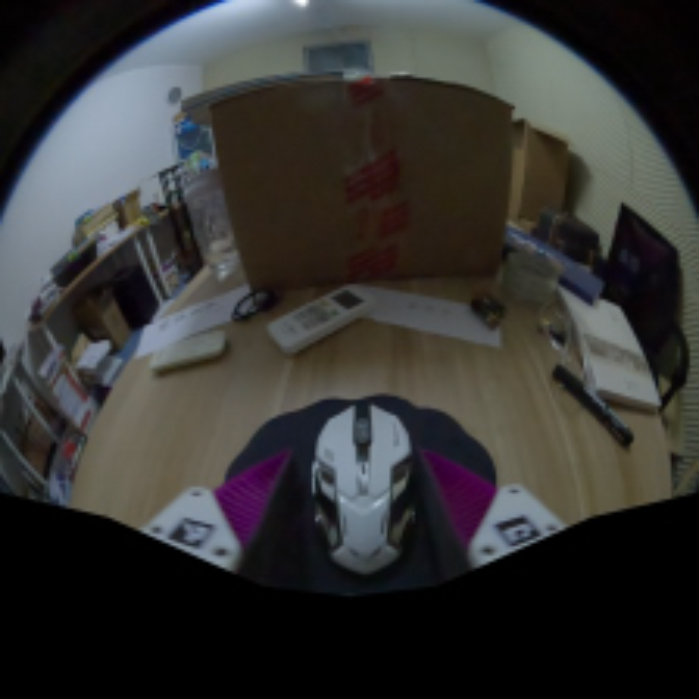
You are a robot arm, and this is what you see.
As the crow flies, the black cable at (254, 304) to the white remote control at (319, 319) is 0.12 m.
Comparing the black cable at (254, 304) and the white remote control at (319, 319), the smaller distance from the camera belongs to the white remote control.
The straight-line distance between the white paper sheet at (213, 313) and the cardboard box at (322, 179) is 0.26 m.
